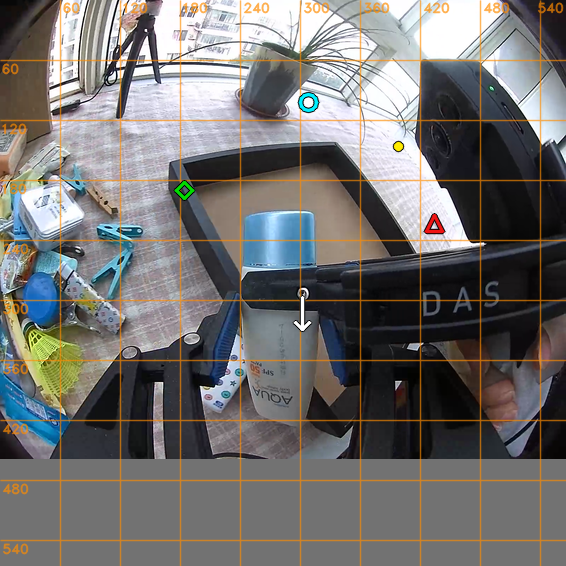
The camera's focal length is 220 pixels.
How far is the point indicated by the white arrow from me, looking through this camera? 109mm.
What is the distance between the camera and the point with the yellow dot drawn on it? 783mm.
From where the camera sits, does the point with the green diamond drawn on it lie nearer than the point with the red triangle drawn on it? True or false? True.
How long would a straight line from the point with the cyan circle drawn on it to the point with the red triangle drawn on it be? 555mm.
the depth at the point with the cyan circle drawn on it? 547mm.
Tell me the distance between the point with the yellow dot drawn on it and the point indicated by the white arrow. 953mm.
